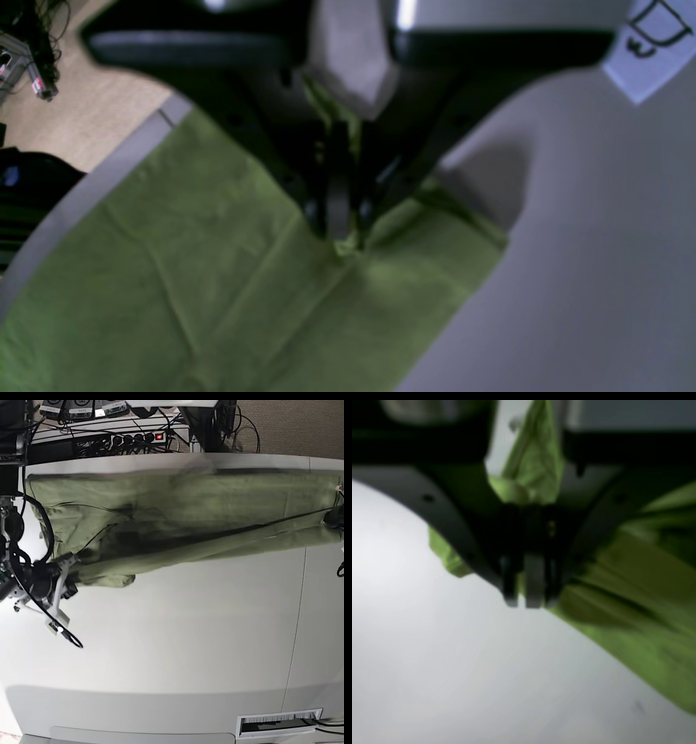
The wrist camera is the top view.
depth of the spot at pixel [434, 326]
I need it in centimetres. Somewhere near 12 centimetres.
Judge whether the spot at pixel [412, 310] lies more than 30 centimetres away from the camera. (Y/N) N
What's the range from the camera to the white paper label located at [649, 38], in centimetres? Its depth is about 12 centimetres.
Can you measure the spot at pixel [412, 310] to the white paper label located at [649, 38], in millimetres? About 163 millimetres.
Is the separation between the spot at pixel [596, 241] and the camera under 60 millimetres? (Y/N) N
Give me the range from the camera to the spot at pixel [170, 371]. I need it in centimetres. Roughly 14 centimetres from the viewpoint.
